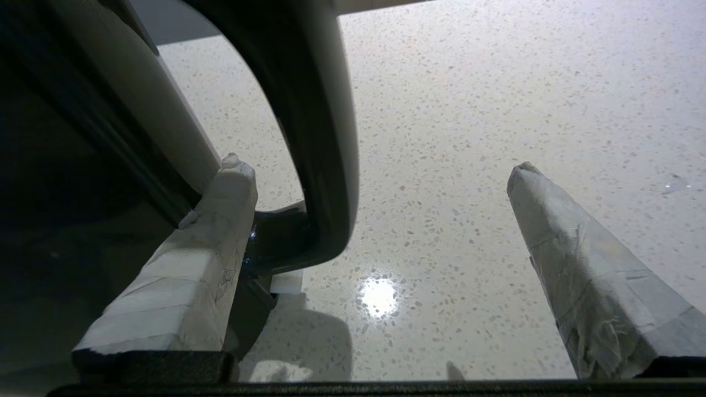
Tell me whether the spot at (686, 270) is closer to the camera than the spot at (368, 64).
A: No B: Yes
B
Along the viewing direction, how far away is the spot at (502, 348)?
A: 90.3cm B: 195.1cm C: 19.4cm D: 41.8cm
C
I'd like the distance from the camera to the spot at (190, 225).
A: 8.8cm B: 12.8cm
A
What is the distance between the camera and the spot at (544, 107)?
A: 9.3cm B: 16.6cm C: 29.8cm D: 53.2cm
C
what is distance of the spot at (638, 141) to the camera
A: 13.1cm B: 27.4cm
B
